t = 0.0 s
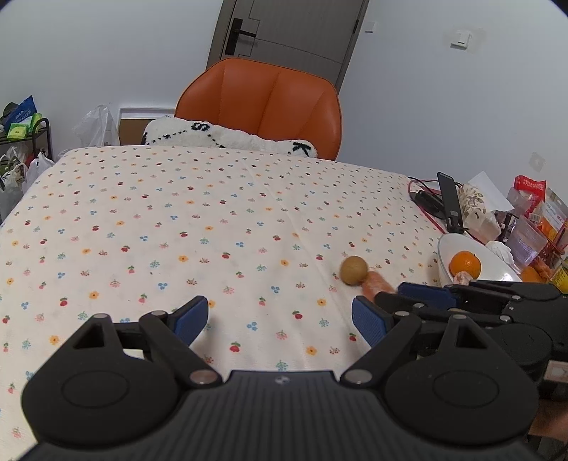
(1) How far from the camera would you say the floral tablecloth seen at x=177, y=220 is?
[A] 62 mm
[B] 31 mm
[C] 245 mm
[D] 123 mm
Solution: C
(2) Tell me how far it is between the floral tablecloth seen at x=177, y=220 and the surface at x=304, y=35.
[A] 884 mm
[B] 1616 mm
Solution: B
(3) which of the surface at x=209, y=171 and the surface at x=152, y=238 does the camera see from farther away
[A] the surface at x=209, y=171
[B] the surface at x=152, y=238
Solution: A
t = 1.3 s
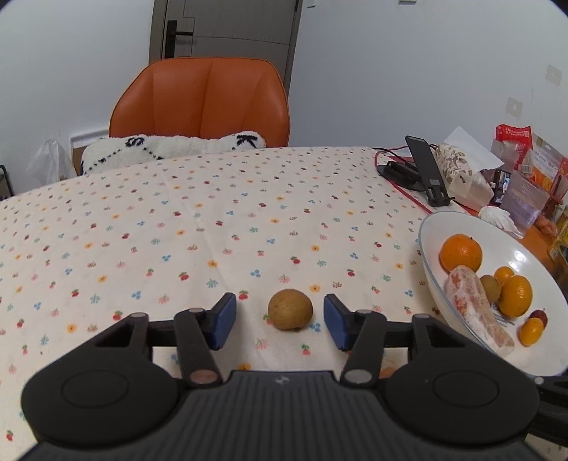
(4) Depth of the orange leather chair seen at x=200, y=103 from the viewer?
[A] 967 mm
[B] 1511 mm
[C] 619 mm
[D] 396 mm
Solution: C
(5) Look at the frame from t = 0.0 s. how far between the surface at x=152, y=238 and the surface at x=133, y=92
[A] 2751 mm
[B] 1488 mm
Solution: B
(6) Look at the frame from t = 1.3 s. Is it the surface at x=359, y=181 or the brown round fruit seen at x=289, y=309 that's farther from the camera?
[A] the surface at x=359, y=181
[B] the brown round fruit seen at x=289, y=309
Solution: A
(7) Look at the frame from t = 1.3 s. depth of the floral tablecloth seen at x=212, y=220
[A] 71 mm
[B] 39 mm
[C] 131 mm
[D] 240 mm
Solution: D
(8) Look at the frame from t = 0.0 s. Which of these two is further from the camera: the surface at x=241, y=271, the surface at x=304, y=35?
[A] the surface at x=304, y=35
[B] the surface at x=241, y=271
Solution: A
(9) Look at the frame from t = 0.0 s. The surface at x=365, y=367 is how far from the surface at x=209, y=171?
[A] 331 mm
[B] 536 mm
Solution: A
